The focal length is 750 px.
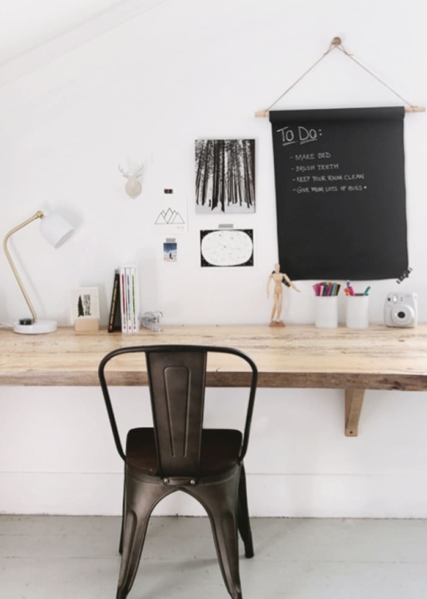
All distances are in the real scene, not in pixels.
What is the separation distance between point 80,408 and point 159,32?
1.58 metres

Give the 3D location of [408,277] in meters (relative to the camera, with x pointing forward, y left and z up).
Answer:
(3.09, -0.79, 0.09)

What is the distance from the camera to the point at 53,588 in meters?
2.70

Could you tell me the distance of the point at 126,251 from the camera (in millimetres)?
3096

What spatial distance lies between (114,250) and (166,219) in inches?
9.9

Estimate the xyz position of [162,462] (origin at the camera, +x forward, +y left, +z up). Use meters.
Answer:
(2.39, 0.16, -0.51)

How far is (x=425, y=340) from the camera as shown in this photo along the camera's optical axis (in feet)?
9.35

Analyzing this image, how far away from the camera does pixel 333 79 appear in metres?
2.99

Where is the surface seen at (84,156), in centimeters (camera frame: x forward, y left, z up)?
(303, 52, 58)

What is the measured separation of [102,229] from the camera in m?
3.08

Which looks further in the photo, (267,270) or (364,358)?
(267,270)

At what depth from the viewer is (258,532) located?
310 cm

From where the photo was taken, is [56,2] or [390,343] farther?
[390,343]

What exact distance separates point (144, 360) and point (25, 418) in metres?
0.86

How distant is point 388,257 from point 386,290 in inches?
5.5

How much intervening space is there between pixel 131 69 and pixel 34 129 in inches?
18.2

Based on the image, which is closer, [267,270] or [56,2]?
[56,2]

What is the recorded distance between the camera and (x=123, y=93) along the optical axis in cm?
300

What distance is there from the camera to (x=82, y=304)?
3.03 metres

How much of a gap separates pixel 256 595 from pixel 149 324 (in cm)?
107

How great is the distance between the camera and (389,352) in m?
2.69
